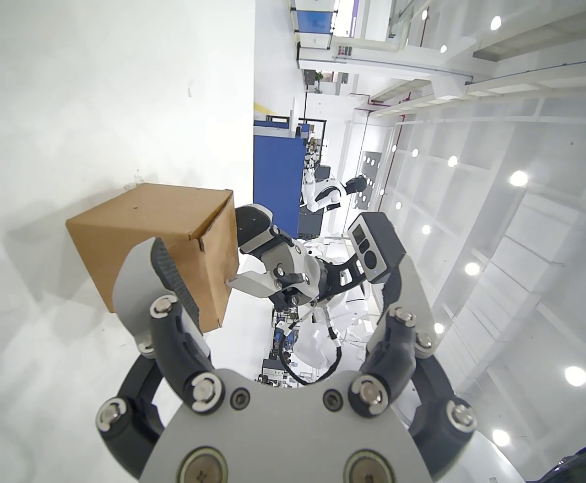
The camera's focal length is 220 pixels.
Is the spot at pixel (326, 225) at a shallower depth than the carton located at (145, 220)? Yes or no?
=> no
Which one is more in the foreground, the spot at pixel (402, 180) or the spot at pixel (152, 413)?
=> the spot at pixel (152, 413)
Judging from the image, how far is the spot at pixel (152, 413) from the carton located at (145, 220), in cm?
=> around 10.6 cm
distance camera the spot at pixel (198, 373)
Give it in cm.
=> around 6.4 cm
